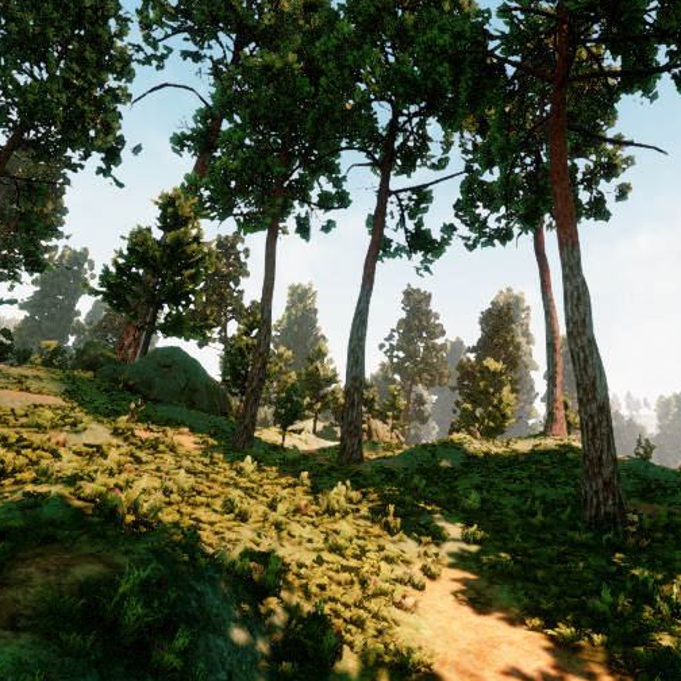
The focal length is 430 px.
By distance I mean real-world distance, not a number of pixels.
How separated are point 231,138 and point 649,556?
59.8 ft

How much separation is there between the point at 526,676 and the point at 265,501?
5.46 metres

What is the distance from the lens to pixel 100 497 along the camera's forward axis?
6612mm

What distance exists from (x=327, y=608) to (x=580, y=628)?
378 centimetres

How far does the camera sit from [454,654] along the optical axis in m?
5.90

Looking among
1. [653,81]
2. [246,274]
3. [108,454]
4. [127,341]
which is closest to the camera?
[108,454]

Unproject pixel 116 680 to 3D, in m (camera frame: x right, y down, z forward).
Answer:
(-1.70, 2.61, 3.66)

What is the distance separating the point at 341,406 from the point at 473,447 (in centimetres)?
3360

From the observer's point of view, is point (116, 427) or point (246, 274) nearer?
point (116, 427)

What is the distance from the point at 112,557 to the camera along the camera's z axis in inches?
203

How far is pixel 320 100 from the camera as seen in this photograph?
74.2 ft

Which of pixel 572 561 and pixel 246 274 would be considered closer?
pixel 572 561

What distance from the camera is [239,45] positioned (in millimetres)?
41318

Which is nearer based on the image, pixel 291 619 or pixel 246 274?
pixel 291 619

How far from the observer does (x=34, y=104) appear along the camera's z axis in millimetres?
24543

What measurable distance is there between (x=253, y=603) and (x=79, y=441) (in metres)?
6.65

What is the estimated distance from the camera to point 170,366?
947 inches

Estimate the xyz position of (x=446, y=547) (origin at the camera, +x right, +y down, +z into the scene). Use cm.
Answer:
(239, 457, 972)

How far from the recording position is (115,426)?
11.4m

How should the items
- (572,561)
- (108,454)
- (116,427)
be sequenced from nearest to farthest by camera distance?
(572,561) < (108,454) < (116,427)

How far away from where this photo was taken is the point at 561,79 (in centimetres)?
1391

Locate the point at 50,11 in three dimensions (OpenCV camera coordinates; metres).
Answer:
(-17.53, -20.09, 26.59)

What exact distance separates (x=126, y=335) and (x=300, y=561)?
30.4 metres
